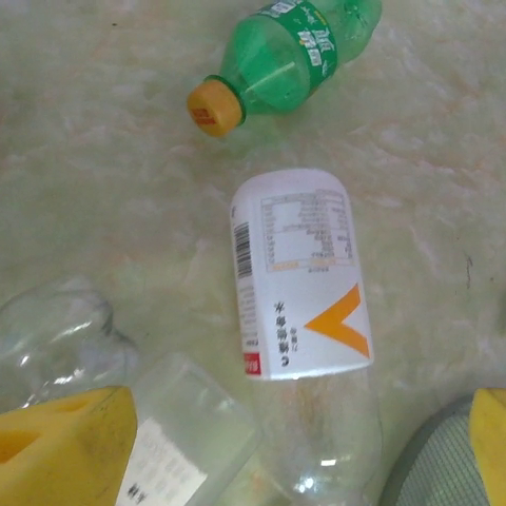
Estimate how much forward motion is left before the fingertips come level with the milky-white plastic bottle at x=303, y=311.
3.3 inches.
Is the closest approach of the TCP's axis to the milky-white plastic bottle at x=303, y=311 within 1 inch? Write 1 for yes and 0 for no.
0
